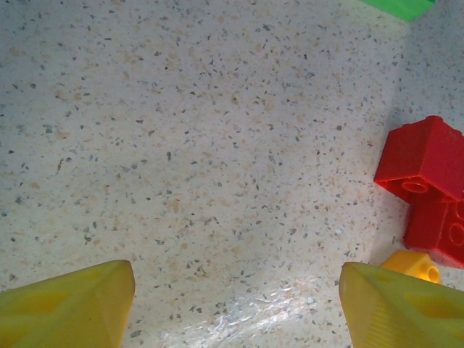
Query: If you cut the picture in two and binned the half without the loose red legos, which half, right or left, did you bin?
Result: left
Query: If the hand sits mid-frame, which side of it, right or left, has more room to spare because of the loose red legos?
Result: left
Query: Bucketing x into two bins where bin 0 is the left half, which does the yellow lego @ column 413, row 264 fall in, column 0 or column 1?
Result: column 1
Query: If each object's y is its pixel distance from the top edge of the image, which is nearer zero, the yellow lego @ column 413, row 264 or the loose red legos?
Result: the loose red legos
